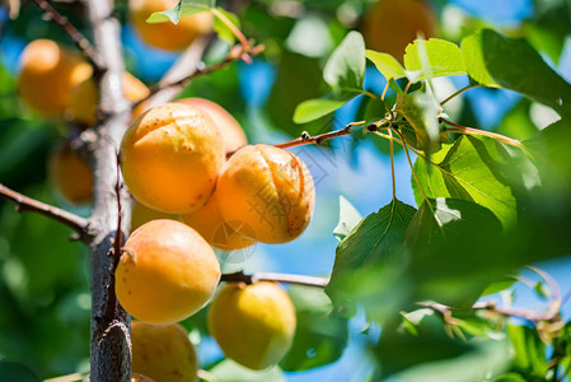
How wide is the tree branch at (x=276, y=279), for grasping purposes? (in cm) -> 0.4 cm
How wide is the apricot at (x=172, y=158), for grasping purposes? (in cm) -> 4.5 cm
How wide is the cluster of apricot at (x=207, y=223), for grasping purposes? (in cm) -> 7.4 cm
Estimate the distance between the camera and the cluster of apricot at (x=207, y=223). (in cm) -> 40.9 cm
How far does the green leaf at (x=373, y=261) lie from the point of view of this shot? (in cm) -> 35.0 cm
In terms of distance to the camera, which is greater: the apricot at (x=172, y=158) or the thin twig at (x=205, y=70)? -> the thin twig
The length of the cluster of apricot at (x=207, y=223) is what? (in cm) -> 11.3 cm
